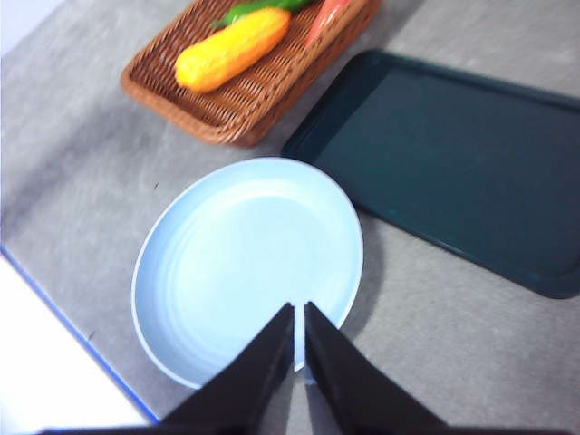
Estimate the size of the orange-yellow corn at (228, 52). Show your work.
Physical size ≈ 14.1 cm
Edge pixels: (178, 81), (290, 18)
Size in the image = sqrt((290 - 178)^2 + (81 - 18)^2) = 129 px
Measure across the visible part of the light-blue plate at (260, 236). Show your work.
Physical size ≈ 20.0 cm
Edge pixels: (132, 312), (355, 214)
Size in the image = sqrt((355 - 132)^2 + (312 - 214)^2) = 244 px
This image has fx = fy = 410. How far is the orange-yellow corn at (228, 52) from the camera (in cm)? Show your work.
Depth = focal length * physical size / size in the image = 410 * 14.1 / 129 = 44.8 cm
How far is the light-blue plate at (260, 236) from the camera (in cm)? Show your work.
Depth = focal length * physical size / size in the image = 410 * 20.0 / 244 = 33.6 cm
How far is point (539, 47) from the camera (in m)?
0.37
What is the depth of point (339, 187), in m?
0.33
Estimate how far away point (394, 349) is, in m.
0.29
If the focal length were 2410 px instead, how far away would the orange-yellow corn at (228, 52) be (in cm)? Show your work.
Depth = focal length * physical size / size in the image = 2410 * 14.1 / 129 = 263.4 cm
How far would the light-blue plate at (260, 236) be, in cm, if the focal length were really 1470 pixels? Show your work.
Depth = focal length * physical size / size in the image = 1470 * 20.0 / 244 = 120.5 cm
